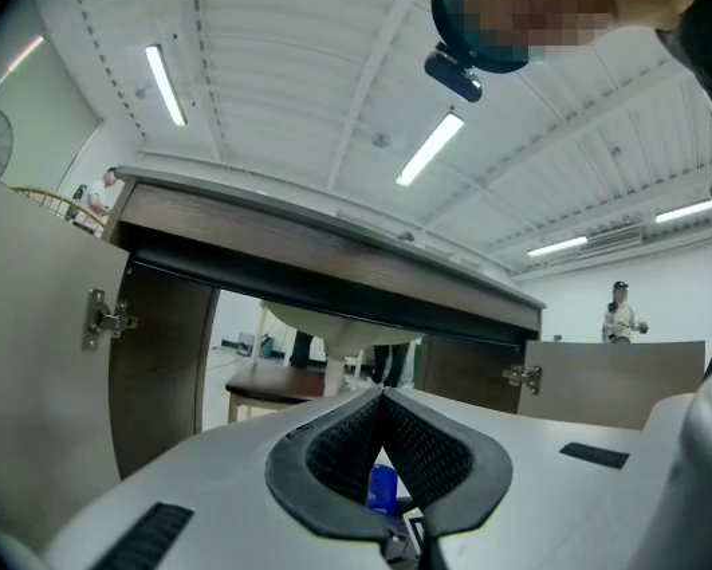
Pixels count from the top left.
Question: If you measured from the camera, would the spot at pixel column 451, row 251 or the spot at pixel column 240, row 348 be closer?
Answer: spot at pixel column 240, row 348

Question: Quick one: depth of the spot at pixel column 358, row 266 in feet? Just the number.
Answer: 0.7

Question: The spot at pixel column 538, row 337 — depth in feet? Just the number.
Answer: 1.1

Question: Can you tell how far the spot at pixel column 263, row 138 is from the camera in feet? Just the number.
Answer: 8.1

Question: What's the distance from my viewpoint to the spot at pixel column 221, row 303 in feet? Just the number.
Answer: 8.3

